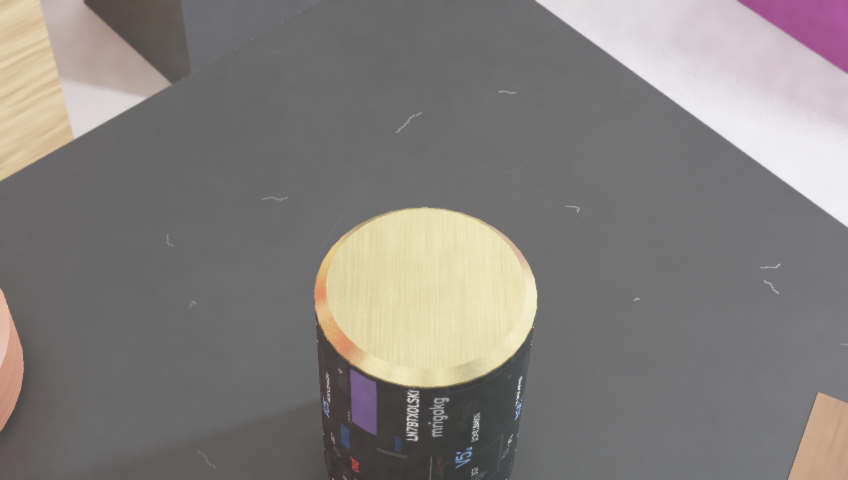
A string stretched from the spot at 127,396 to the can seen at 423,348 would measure 168 millimetres.
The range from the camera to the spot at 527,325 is 454 millimetres.
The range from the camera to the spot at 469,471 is 490 millimetres.
